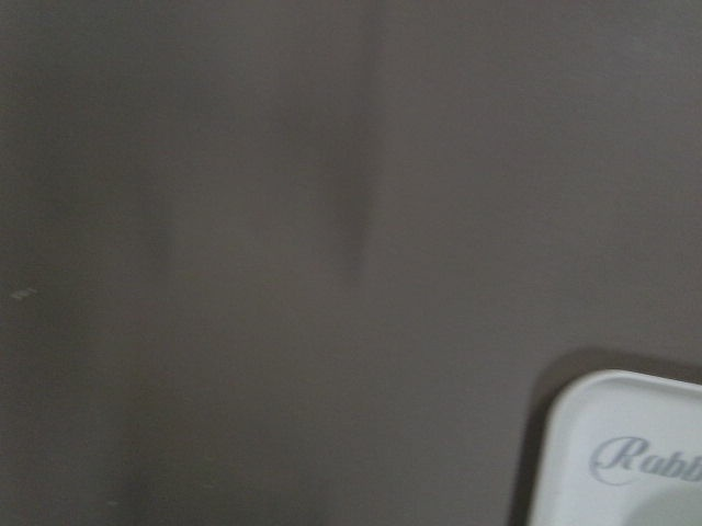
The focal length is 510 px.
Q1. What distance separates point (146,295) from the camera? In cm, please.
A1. 26.5

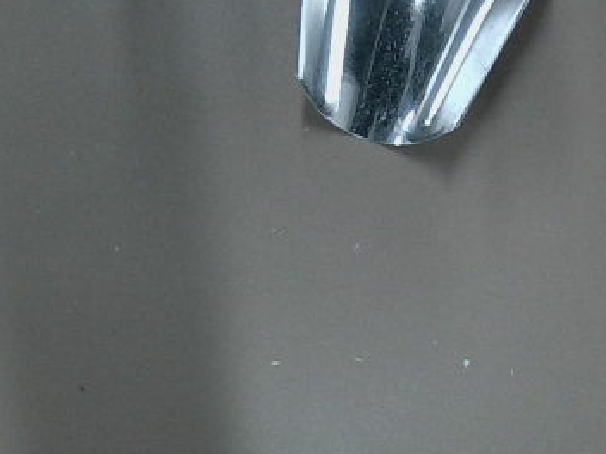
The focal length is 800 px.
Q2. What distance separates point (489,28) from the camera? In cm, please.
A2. 31.4

